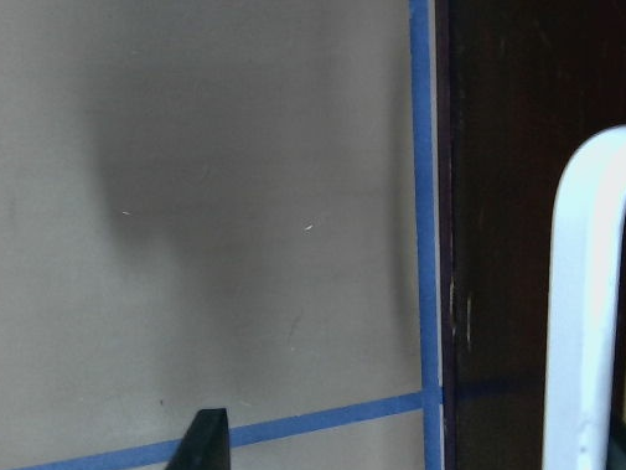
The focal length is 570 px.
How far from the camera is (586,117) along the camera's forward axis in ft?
0.626

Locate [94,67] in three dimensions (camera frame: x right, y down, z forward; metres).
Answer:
(-0.088, -0.068, 0.237)

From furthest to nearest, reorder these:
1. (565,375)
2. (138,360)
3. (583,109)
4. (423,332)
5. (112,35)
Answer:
(423,332) > (138,360) > (112,35) > (583,109) > (565,375)

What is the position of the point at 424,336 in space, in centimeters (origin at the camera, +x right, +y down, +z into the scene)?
(5.7, 5.2, 29.1)

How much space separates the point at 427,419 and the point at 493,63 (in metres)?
0.181

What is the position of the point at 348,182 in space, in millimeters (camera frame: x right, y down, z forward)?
(17, -25, 270)

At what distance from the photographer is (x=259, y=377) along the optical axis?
0.897 feet

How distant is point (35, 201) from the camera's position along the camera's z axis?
0.240 m

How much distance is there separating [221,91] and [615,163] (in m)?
0.171

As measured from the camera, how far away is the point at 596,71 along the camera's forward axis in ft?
0.608

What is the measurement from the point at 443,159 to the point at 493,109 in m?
0.042

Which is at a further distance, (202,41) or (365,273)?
(365,273)

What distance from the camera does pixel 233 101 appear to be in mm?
252

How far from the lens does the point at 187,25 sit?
0.243m

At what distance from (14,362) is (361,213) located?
163 millimetres

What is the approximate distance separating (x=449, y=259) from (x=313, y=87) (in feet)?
0.345

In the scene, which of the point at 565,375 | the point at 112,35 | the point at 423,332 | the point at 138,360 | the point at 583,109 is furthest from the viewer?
the point at 423,332

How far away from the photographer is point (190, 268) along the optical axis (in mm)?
258

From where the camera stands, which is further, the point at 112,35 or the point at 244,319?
the point at 244,319

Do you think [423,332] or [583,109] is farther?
[423,332]

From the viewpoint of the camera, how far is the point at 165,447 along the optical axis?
267 mm

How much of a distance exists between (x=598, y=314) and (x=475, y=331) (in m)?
0.145

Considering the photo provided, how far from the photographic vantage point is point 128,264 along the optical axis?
0.826 feet
